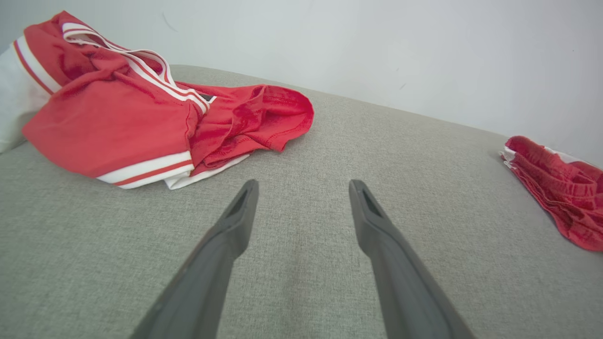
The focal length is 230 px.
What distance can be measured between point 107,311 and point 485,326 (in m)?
0.242

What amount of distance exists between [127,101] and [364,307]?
0.240 m

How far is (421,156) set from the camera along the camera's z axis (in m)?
0.280

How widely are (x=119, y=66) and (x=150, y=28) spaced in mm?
396

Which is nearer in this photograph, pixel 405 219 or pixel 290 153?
pixel 405 219

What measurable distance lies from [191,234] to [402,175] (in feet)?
0.671

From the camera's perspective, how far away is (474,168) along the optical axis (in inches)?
11.29

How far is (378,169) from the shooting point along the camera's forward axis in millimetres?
241

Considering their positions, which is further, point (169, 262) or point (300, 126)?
point (300, 126)

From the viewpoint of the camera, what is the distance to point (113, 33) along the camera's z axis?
50.4 centimetres

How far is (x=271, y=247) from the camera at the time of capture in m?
0.161

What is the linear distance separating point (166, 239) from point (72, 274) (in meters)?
0.054

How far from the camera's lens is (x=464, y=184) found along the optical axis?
25.4 cm

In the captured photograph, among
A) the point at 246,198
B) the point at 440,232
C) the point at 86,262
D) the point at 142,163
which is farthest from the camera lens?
the point at 440,232

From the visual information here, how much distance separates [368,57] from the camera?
533 mm

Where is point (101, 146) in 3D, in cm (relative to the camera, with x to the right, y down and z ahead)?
(-14.8, -1.2, 16.6)

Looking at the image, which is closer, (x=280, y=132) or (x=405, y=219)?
(x=405, y=219)

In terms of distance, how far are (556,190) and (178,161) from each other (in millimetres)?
403

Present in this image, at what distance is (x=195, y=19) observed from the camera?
0.486 metres

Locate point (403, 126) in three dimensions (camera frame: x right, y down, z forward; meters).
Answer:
(0.154, -0.054, 0.341)

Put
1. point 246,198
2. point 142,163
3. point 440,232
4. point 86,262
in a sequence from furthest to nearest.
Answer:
point 440,232 > point 142,163 > point 86,262 > point 246,198

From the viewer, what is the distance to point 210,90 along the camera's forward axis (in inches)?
10.58

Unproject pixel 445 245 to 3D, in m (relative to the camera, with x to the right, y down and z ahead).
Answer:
(0.122, 0.070, 0.189)
